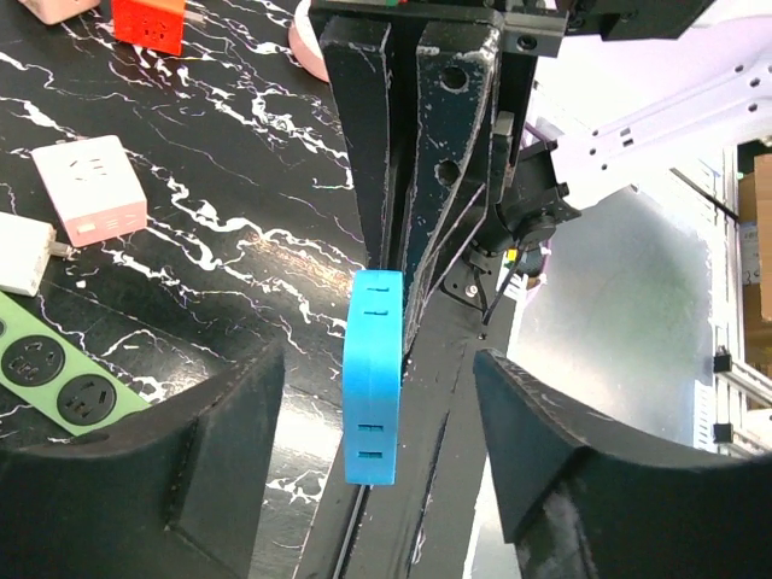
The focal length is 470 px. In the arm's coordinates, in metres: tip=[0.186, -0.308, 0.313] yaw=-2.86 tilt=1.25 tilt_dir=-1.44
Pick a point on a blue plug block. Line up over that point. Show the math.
Blue plug block: at (374, 328)
Spot straight below the gripper: (381, 354)
Offset right in the picture: about -0.008 m
Offset up in the picture: about 0.004 m
Picture right, in the arm's axes = (cos(yaw), sin(yaw)) = (cos(-2.86), sin(-2.86)) = (-0.961, -0.278)
Picture up, in the arm's axes = (-sin(yaw), cos(yaw)) = (0.278, -0.961)
Move = offset right * picture right + offset up * picture up = -0.008 * (-0.961, -0.278) + 0.004 * (0.278, -0.961) = (0.009, -0.002) m
New position = tip + move = (0.186, -0.308) + (0.009, -0.002) = (0.195, -0.310) m
Length of the move = sqrt(0.009^2 + (-0.002)^2) = 0.009 m
Lined up already (within 0.02 m)? 0.009 < 0.02, so yes
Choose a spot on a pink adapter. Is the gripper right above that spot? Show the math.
Pink adapter: at (89, 177)
Spot straight below the gripper: (381, 354)
Offset right in the picture: about -0.137 m
Offset up in the picture: about 0.167 m
Picture right, in the arm's axes = (cos(yaw), sin(yaw)) = (cos(-2.86), sin(-2.86)) = (-0.961, -0.278)
Picture up, in the arm's axes = (-sin(yaw), cos(yaw)) = (0.278, -0.961)
Move = offset right * picture right + offset up * picture up = -0.137 * (-0.961, -0.278) + 0.167 * (0.278, -0.961) = (0.178, -0.122) m
New position = tip + move = (0.186, -0.308) + (0.178, -0.122) = (0.364, -0.430) m
Length of the move = sqrt(0.178^2 + (-0.122)^2) = 0.216 m
Lined up (within 0.02 m)? 0.216 >= 0.02, so no
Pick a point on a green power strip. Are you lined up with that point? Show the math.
Green power strip: at (44, 368)
Spot straight below the gripper: (381, 354)
Offset right in the picture: about -0.140 m
Offset up in the picture: about 0.028 m (as if seen from straight overhead; perspective puts the point's pixel below the landing spot)
Picture right, in the arm's axes = (cos(yaw), sin(yaw)) = (cos(-2.86), sin(-2.86)) = (-0.961, -0.278)
Picture up, in the arm's axes = (-sin(yaw), cos(yaw)) = (0.278, -0.961)
Move = offset right * picture right + offset up * picture up = -0.140 * (-0.961, -0.278) + 0.028 * (0.278, -0.961) = (0.142, 0.012) m
New position = tip + move = (0.186, -0.308) + (0.142, 0.012) = (0.328, -0.296) m
Length of the move = sqrt(0.142^2 + 0.012^2) = 0.143 m
Lined up (within 0.02 m)? 0.143 >= 0.02, so no
